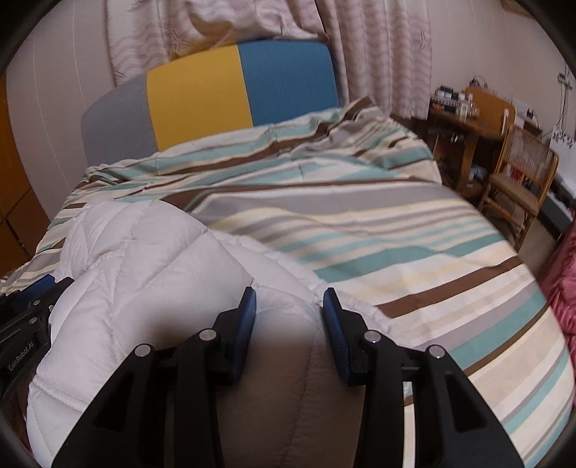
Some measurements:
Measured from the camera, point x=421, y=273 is 18.9 centimetres away.
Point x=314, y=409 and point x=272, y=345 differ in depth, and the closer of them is point x=314, y=409.
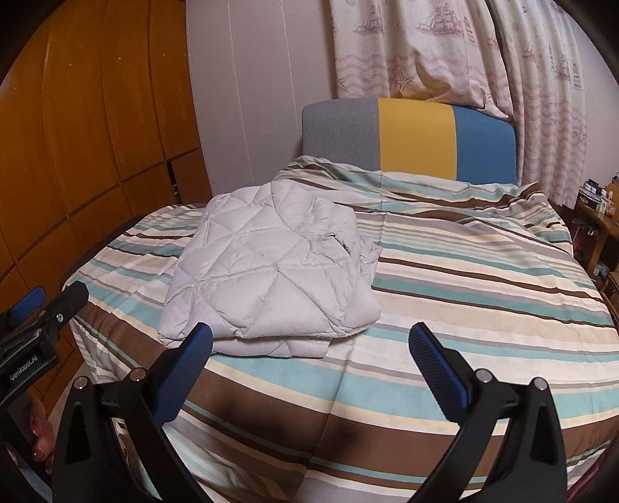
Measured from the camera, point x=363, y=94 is 104.8 centimetres away.
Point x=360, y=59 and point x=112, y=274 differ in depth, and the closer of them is point x=112, y=274.
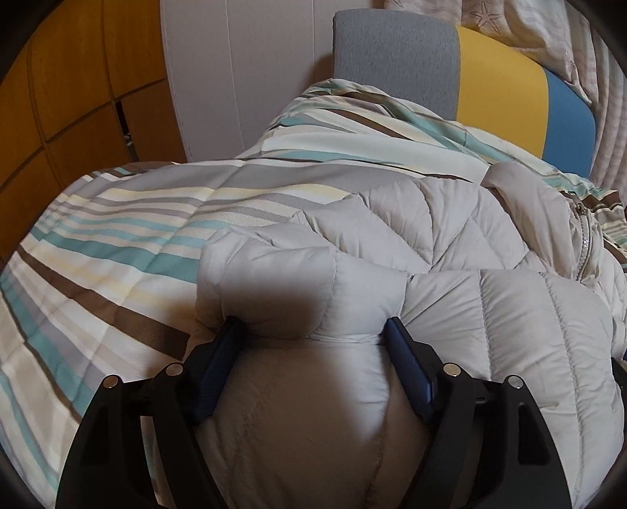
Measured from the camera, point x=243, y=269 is 8.9 centimetres away.
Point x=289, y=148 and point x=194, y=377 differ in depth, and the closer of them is point x=194, y=377.
